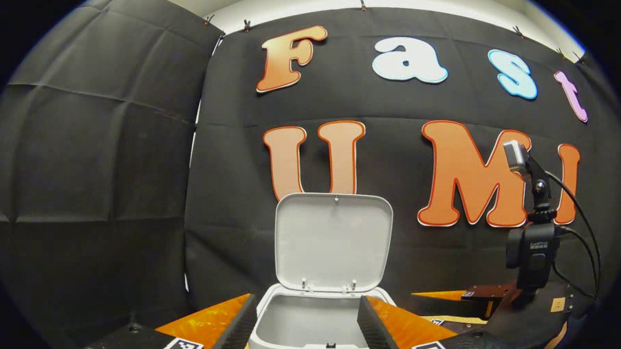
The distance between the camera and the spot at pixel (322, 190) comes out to 69 cm.
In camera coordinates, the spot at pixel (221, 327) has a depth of 8 cm.
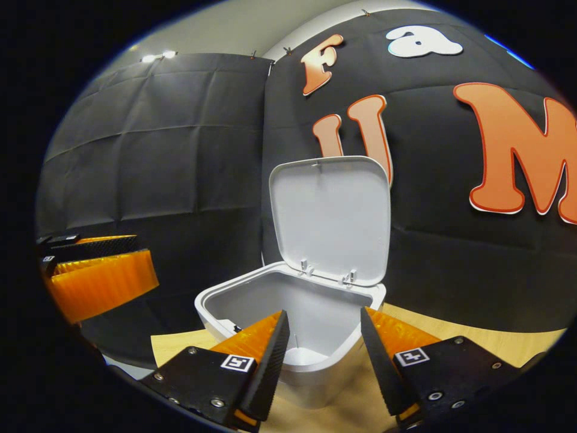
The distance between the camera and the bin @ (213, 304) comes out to 23 cm.
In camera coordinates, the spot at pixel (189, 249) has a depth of 85 cm.
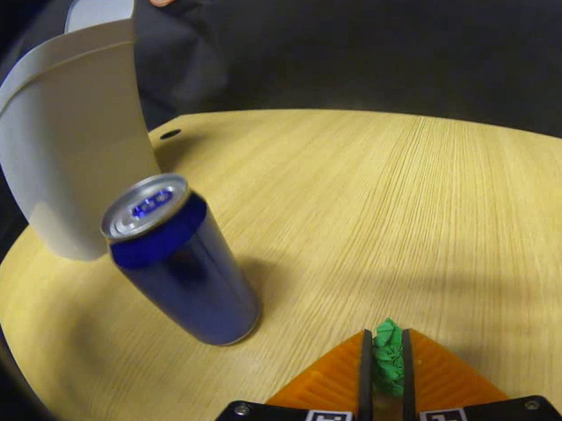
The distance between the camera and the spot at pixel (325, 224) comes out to 25 cm.
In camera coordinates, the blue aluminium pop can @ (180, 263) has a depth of 13 cm.
